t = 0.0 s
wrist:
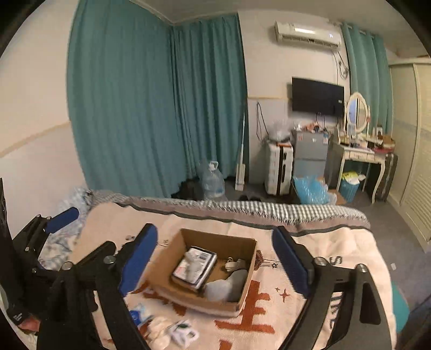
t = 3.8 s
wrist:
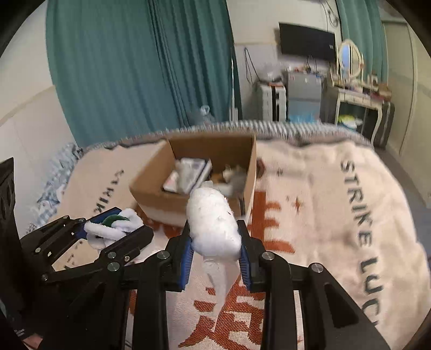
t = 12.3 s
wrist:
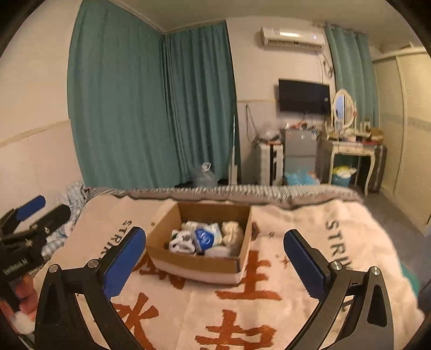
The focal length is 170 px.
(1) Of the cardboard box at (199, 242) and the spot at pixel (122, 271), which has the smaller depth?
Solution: spot at pixel (122, 271)
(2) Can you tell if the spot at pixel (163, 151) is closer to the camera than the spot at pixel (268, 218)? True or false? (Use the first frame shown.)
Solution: False.
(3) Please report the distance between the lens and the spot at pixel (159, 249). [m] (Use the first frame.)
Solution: 0.510
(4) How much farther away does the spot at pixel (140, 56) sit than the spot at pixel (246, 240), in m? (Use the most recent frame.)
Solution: 0.985
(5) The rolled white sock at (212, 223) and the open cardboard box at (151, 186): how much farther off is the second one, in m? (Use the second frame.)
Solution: 0.257
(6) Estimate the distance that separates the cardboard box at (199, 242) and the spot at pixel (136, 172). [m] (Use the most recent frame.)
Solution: 1.341
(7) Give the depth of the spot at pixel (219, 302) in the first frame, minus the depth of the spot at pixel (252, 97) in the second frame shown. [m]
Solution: -1.631
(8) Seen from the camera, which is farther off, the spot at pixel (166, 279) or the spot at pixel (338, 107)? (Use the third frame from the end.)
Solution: spot at pixel (338, 107)
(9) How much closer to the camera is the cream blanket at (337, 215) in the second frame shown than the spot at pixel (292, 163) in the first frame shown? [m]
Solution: 1.400
